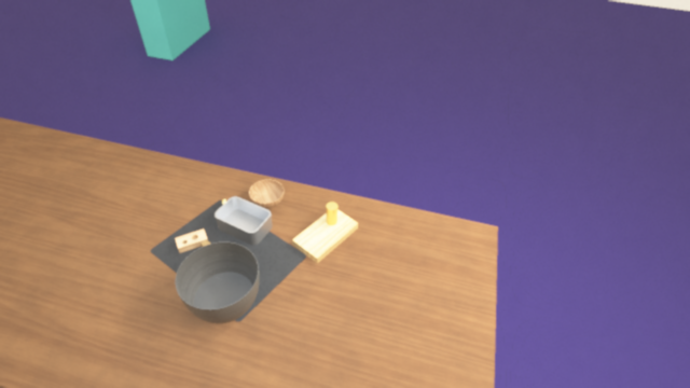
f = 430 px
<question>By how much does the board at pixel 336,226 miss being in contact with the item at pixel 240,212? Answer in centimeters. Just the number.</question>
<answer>7</answer>
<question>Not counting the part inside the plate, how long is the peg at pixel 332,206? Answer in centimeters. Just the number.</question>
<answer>6</answer>
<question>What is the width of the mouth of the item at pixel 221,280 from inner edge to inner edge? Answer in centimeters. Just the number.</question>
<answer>16</answer>
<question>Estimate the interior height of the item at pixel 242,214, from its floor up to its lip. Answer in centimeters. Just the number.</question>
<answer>4</answer>
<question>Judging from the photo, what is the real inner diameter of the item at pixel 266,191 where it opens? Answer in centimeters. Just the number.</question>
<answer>9</answer>
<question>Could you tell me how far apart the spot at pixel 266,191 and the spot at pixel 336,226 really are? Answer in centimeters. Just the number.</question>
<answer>23</answer>
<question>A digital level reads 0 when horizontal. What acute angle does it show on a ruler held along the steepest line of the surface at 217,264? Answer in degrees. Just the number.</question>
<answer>72</answer>
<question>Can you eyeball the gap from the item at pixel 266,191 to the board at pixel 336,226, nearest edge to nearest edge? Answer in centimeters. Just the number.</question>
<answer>11</answer>
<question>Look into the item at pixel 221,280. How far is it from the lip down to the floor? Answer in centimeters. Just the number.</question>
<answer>9</answer>
